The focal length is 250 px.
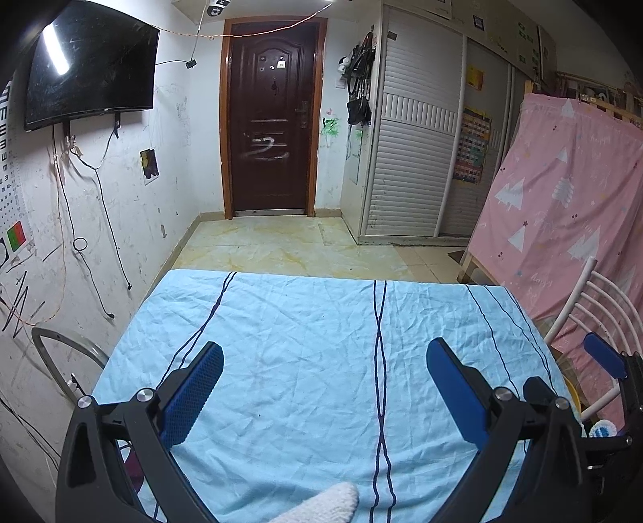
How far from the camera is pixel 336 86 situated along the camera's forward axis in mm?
1738

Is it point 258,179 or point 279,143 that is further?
point 258,179

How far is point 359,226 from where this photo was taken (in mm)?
1958

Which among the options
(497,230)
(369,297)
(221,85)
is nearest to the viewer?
(369,297)

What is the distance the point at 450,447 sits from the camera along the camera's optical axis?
0.512 ft

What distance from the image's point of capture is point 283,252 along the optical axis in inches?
73.68

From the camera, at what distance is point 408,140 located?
1.561 meters

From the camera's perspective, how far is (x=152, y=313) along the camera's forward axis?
262 mm

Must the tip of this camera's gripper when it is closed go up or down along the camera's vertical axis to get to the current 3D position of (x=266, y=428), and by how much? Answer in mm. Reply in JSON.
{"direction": "down", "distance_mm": 94}

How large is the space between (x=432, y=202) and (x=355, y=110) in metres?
0.995

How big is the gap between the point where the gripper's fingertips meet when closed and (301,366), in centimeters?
11.8

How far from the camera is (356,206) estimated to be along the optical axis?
6.443 ft

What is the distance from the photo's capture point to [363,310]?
304 millimetres

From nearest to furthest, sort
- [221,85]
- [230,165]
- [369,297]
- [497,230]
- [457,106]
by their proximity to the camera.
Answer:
[369,297] → [497,230] → [457,106] → [221,85] → [230,165]

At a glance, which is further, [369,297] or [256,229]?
[256,229]

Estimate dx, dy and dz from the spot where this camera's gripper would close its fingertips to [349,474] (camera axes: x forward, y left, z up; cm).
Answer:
(1.3, -2.0, -12.0)

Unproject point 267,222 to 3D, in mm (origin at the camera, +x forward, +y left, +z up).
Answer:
(2296, 536, 500)

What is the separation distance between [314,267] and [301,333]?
4.810 feet

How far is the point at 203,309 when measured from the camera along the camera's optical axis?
0.922ft

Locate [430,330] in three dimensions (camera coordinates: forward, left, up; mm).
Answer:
(282, -134, -69)

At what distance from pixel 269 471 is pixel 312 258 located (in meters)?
1.697

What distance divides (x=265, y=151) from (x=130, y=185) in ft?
4.460

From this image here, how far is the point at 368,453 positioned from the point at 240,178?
242.6 centimetres

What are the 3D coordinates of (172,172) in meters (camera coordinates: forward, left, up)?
(1.545, 1.169, 0.789)

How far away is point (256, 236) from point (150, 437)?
210.9 centimetres

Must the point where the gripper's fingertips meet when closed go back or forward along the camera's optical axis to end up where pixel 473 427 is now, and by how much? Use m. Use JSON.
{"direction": "back", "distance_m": 0.071}

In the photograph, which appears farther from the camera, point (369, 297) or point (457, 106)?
point (457, 106)
